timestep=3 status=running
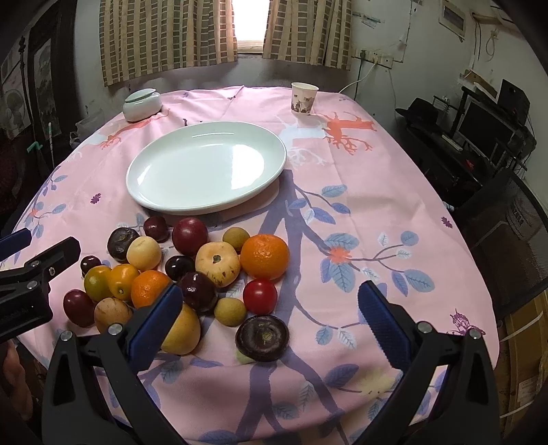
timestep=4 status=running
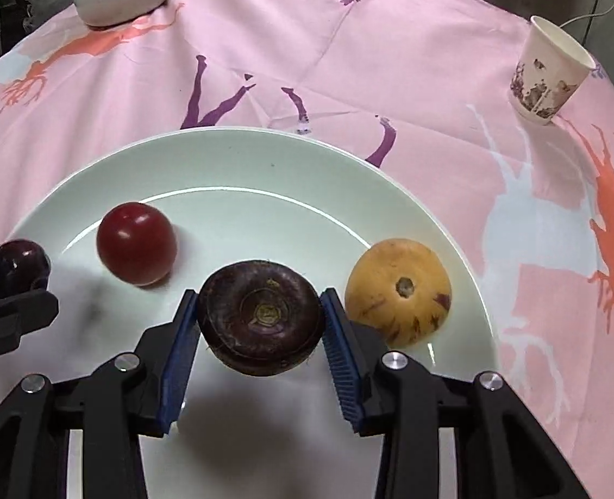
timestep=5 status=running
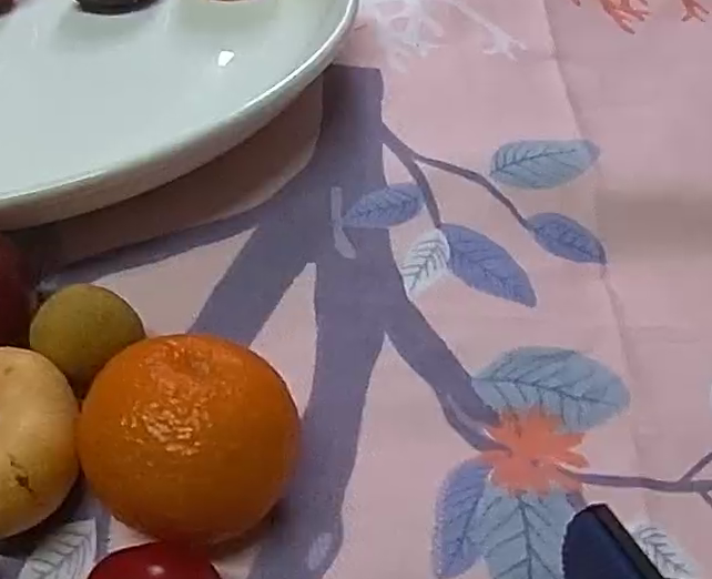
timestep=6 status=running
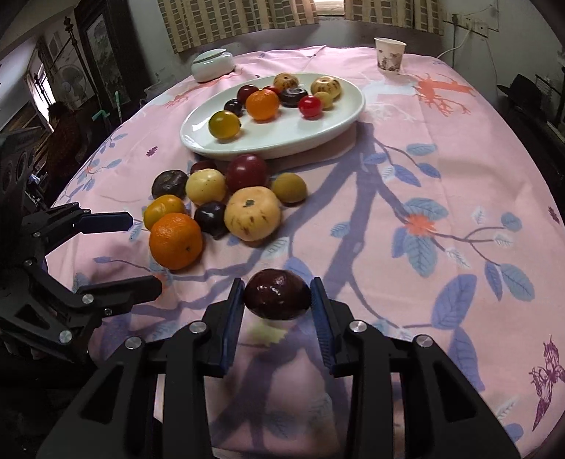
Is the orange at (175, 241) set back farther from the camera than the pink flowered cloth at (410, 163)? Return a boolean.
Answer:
false
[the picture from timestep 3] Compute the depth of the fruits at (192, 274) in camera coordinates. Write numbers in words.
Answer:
six inches
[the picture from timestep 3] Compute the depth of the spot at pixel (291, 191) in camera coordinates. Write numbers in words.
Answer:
twelve inches
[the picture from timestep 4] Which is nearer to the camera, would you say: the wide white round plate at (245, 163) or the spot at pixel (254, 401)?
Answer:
the spot at pixel (254, 401)
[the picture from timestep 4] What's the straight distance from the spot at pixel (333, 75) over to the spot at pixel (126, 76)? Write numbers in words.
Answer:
seven inches
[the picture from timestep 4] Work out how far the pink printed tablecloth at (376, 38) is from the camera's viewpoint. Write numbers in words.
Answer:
eleven inches
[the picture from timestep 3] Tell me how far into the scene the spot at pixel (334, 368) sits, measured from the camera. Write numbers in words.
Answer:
five inches
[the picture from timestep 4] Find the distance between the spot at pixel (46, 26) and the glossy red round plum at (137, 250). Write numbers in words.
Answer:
nineteen inches
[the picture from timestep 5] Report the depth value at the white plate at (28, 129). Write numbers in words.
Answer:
nine inches
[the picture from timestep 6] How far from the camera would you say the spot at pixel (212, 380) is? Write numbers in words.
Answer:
four inches
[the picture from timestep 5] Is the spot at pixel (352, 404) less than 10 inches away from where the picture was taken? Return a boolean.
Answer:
true
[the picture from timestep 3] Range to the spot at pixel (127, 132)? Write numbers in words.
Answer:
eighteen inches
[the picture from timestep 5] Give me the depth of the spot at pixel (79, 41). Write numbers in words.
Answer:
ten inches
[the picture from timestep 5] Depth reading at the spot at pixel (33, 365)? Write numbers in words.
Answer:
six inches
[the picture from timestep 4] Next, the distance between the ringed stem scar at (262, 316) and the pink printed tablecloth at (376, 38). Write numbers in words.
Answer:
twelve inches
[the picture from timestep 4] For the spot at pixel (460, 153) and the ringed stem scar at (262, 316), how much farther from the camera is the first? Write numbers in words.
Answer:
four inches
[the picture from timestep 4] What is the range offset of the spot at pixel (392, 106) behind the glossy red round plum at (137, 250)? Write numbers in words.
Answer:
four inches
